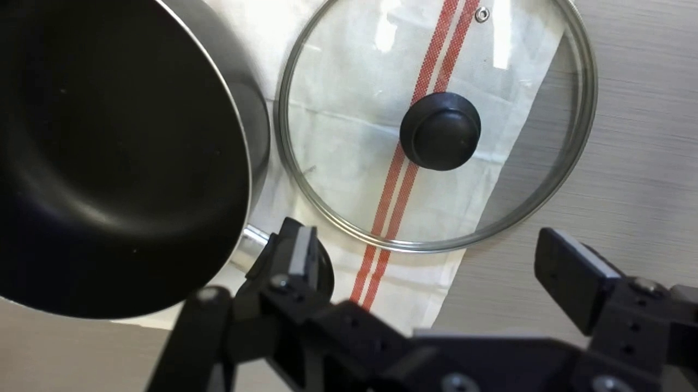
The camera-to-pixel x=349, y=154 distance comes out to 346mm.
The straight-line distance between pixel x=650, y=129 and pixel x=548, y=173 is 85mm.
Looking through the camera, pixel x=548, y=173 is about 347mm away.
